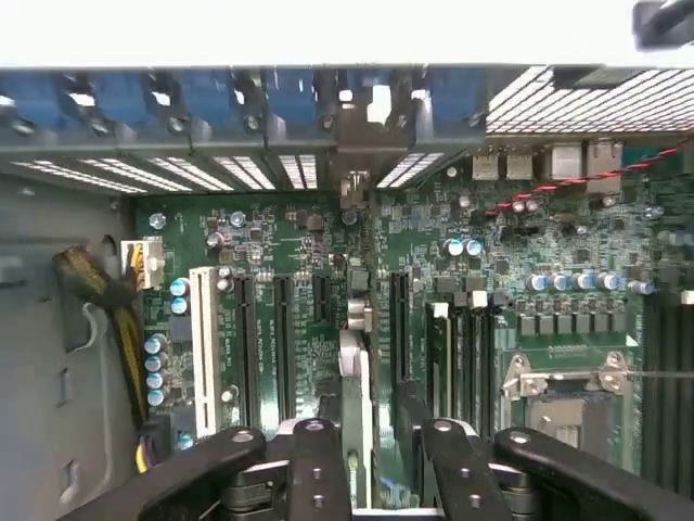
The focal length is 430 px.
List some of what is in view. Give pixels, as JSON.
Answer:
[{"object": "gpu", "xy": [357, 380]}]

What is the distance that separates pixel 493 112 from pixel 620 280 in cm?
14.3

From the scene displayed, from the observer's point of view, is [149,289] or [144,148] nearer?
[144,148]

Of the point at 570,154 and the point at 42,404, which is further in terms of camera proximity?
the point at 570,154

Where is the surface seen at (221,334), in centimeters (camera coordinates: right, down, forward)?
(-6.6, 3.7, 22.6)

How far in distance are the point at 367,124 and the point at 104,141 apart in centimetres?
7.2

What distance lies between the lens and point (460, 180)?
22.7cm

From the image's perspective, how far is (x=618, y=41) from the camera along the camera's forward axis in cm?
8.0

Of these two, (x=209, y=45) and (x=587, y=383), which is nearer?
(x=209, y=45)

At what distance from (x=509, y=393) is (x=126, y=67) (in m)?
0.23

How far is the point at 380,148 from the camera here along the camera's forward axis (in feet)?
0.40

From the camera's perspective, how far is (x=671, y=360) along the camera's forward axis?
24.1cm

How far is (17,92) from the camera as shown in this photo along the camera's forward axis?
0.10 meters

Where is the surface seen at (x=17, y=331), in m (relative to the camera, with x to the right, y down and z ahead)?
(-0.112, 0.022, 0.144)

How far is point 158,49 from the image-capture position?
0.07 m

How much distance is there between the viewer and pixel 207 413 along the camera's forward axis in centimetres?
21.7

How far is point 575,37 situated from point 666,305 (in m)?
0.22

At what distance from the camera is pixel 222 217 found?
0.737ft
